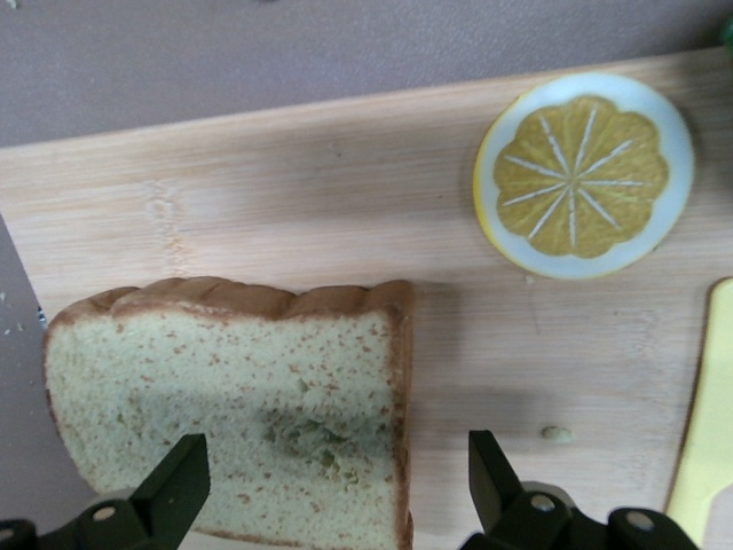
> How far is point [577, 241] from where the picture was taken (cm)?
13.1
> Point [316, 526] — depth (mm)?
176
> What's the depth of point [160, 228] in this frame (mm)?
158
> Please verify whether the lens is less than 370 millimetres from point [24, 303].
Yes.
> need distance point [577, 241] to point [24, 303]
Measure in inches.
9.0
